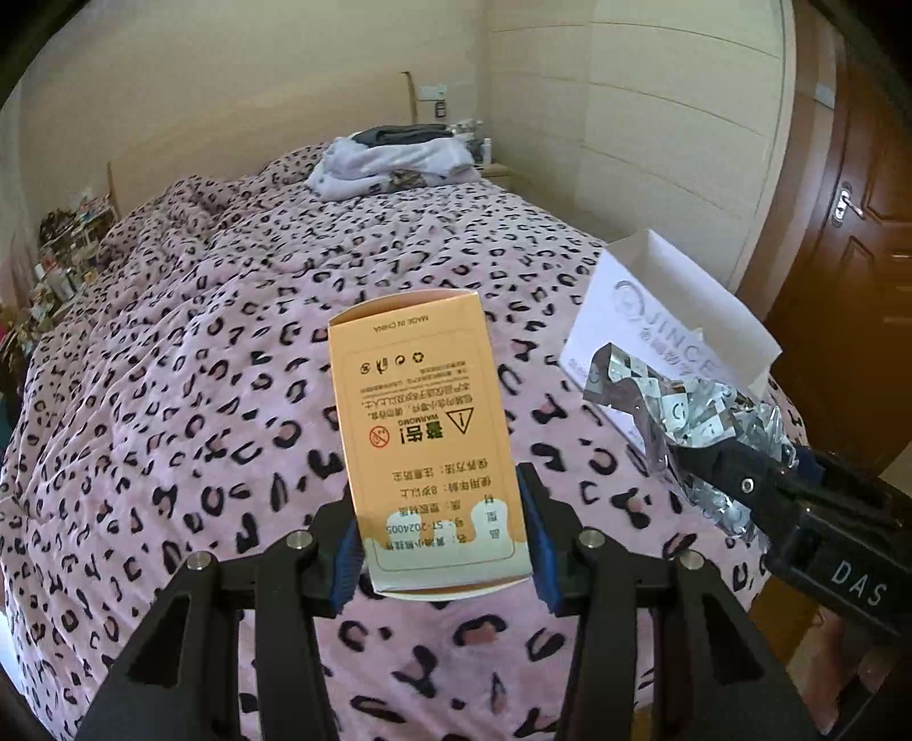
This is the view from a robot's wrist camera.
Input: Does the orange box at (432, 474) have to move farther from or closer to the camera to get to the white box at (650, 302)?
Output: Farther
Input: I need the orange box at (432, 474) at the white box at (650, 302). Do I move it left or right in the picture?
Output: Right
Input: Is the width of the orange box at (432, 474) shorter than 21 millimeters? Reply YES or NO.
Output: NO
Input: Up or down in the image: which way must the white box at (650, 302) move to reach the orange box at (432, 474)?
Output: Down
